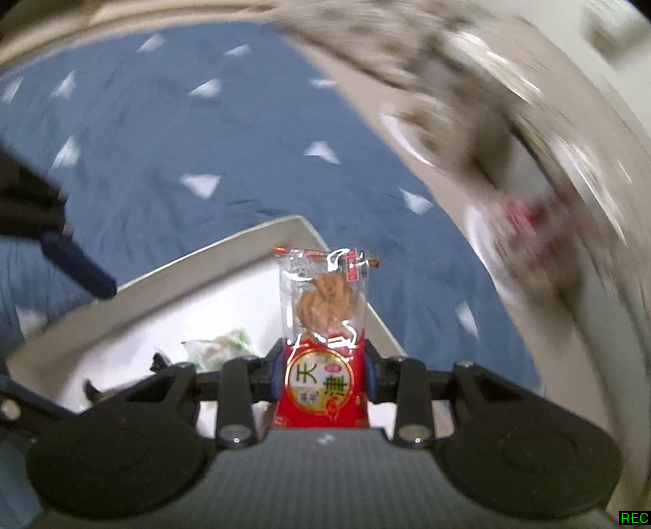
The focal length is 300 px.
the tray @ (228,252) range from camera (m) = 0.239
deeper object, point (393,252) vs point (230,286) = point (393,252)
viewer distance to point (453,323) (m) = 0.320
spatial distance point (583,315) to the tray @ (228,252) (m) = 0.698
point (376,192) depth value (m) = 0.362
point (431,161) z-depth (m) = 0.497
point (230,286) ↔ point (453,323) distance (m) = 0.241
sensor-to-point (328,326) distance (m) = 0.129
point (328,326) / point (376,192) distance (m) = 0.272
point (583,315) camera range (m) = 0.480
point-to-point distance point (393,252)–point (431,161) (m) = 0.272
